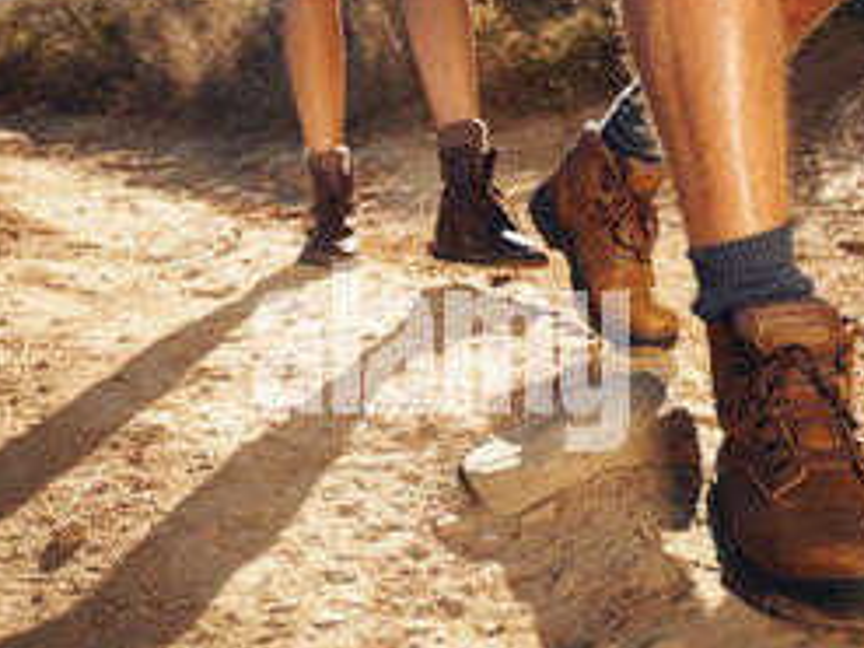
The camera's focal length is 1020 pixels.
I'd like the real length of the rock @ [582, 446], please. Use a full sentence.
The length of the rock @ [582, 446] is about 0.184 m.
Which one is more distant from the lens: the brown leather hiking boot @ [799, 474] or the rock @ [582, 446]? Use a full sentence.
From the camera's viewpoint, the farther of the brown leather hiking boot @ [799, 474] and the rock @ [582, 446] is the rock.
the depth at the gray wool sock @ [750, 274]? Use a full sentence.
The estimated depth of the gray wool sock @ [750, 274] from the camera is 0.697 m.
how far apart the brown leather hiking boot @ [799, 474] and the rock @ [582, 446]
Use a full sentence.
A straight line from the brown leather hiking boot @ [799, 474] to the rock @ [582, 446] would be 0.183 m long.
